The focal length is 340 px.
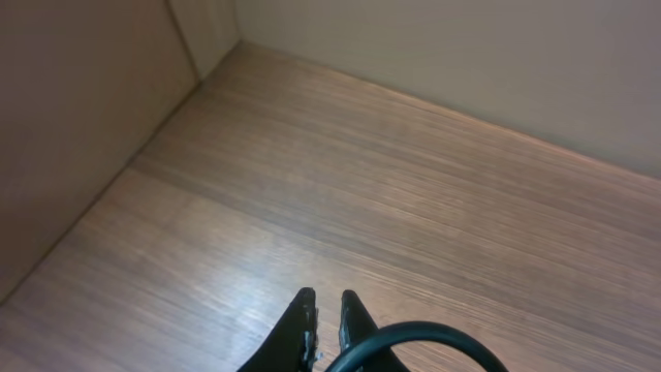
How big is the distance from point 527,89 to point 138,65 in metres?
0.48

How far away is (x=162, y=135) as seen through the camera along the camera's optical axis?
45.9 cm

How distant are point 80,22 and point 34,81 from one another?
0.233ft

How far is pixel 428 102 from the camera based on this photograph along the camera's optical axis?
0.50m

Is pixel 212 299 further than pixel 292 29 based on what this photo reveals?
No

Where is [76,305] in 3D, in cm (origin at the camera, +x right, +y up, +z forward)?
(-26.7, -12.5, 34.8)

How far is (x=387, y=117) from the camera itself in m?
0.48

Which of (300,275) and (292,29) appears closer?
(300,275)

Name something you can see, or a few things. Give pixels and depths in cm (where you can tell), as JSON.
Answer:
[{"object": "cable", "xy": [414, 333]}, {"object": "wall", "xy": [84, 123], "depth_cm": 36.0}]

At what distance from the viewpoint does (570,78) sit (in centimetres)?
39.3

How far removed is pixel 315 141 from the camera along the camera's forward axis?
458 millimetres

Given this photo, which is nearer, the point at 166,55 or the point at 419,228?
the point at 419,228

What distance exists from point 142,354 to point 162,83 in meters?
0.33

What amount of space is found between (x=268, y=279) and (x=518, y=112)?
396 millimetres

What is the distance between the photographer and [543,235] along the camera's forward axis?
1.298 ft

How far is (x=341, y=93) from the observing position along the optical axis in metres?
0.50

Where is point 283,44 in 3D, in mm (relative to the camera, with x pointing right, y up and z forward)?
(-76, 226, 533)

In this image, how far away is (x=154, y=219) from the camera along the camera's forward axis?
39.8cm
